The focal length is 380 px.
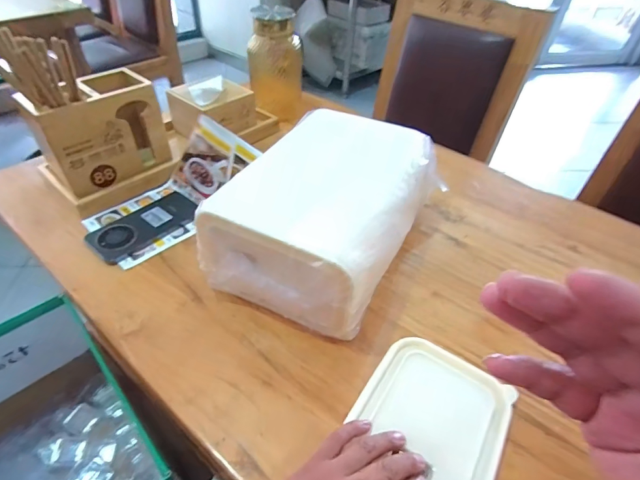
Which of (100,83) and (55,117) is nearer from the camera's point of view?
(55,117)

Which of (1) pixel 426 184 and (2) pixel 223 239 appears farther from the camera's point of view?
(1) pixel 426 184

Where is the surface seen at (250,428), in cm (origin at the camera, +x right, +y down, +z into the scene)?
(-7.0, 18.9, 37.7)

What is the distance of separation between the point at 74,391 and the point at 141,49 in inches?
90.31

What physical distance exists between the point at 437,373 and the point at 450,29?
106.1cm

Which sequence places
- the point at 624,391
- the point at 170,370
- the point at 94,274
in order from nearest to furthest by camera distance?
the point at 624,391 → the point at 170,370 → the point at 94,274

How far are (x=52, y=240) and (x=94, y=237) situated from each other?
5.8 centimetres

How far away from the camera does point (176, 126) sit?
2.519 feet

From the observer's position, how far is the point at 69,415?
23.72 inches

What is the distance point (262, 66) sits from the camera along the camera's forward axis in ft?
2.660

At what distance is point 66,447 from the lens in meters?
0.570

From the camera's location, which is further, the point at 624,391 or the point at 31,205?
the point at 31,205

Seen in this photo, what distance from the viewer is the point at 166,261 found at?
1.736 feet

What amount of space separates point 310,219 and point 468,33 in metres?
0.979

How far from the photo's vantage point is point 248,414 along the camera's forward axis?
387mm

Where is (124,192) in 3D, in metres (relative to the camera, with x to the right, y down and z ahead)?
(-0.318, -0.078, 0.611)

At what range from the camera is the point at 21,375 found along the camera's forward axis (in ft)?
1.772

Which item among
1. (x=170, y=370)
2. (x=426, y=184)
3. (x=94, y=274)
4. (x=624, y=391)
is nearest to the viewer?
(x=624, y=391)

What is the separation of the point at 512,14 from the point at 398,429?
1058mm

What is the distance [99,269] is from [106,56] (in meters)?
1.722

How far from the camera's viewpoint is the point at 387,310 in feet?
1.595

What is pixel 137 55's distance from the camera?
2305 millimetres

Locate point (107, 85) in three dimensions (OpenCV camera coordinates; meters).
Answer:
(-0.345, -0.251, 0.608)
